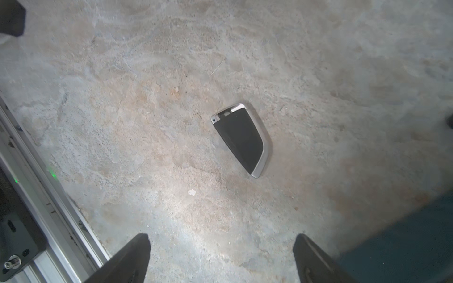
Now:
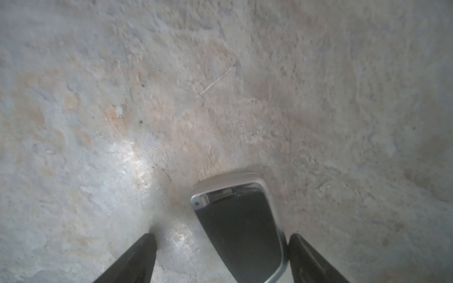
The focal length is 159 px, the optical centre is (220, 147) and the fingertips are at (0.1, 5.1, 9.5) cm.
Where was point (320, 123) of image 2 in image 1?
[271, 76]
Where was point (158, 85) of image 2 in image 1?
[192, 75]
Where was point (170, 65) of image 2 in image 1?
[197, 65]
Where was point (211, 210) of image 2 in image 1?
[221, 123]
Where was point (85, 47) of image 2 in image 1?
[163, 66]
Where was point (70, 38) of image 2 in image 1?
[158, 64]
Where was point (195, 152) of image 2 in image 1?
[211, 102]
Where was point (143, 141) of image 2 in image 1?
[187, 101]
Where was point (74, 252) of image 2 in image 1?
[156, 164]
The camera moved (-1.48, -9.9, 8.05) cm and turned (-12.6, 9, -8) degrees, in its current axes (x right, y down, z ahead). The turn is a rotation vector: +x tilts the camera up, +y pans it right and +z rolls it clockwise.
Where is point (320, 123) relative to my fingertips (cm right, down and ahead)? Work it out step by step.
In image 1: (271, 76)
Lens distortion: small, but non-square pixels can throw off triangulation
Estimated depth ≈ 9.7 cm
Right of the camera = (x − centre x) × depth ÷ focal length = (320 − 220) × 9.7 ÷ 159 = 6.1 cm
Down from the camera = (y − centre y) × depth ÷ focal length = (123 − 147) × 9.7 ÷ 159 = -1.5 cm
Offset = (right, down, depth) − fingertips = (6.1, -1.5, 9.7) − (0.1, 5.1, 9.5) = (6.0, -6.6, 0.2) cm
Between the fingers? no
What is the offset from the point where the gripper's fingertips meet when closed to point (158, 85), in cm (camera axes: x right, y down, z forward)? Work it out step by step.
In image 1: (192, 75)
Lens distortion: small, but non-square pixels can throw off triangulation
Estimated depth ≈ 8.8 cm
Right of the camera ≈ -3.4 cm
Down from the camera ≈ -3.2 cm
Offset = (right, down, depth) − fingertips = (-3.4, -3.2, 8.8) − (0.1, 5.1, 9.5) = (-3.5, -8.3, -0.7) cm
Between the fingers? no
